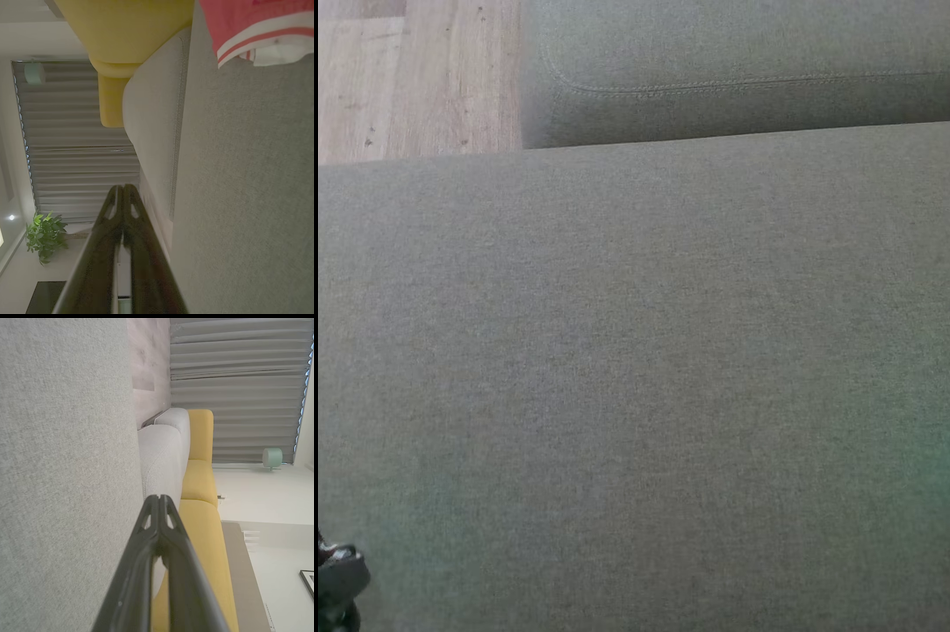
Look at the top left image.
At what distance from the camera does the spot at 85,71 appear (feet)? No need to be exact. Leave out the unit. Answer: 11
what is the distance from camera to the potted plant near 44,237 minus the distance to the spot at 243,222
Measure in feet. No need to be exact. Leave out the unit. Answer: 9
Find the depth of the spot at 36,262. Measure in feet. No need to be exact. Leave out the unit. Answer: 10
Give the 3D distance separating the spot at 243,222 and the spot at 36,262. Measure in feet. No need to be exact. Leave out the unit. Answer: 12
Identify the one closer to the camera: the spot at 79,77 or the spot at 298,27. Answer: spot at 298,27
